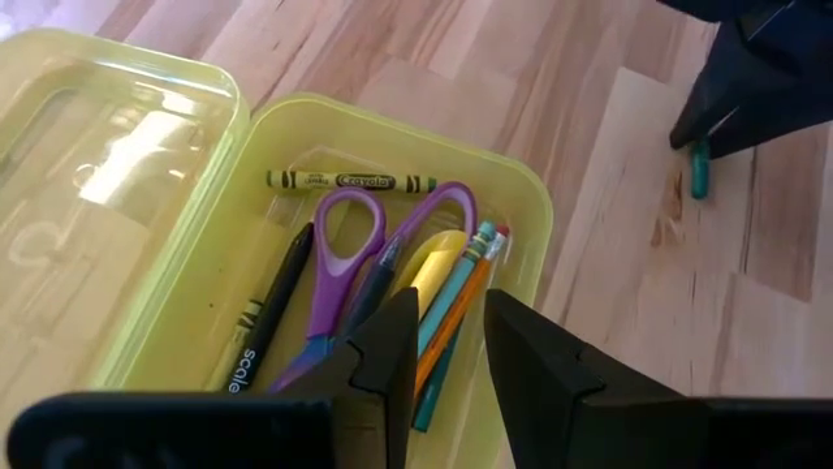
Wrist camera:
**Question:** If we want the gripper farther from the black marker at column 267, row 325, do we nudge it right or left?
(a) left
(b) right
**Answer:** b

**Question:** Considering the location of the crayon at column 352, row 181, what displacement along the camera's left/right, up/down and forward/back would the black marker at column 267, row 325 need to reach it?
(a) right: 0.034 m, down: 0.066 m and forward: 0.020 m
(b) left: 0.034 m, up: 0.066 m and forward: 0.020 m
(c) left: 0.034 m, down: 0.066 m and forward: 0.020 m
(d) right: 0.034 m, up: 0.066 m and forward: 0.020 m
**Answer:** d

